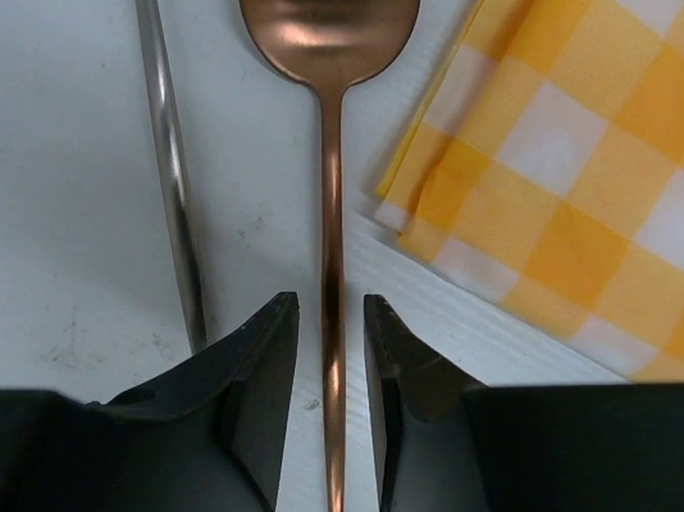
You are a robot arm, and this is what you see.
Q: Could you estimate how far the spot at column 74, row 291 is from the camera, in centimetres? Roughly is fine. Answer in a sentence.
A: Looking through the camera, the spot at column 74, row 291 is about 16 centimetres away.
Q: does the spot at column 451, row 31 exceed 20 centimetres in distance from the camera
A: no
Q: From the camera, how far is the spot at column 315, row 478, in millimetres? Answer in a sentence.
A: The camera is separated from the spot at column 315, row 478 by 175 millimetres.
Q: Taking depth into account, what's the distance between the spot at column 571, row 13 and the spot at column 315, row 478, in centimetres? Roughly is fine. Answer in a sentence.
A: The spot at column 315, row 478 lies at a distance from the spot at column 571, row 13 of about 17 centimetres.
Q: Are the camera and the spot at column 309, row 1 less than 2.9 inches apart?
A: no
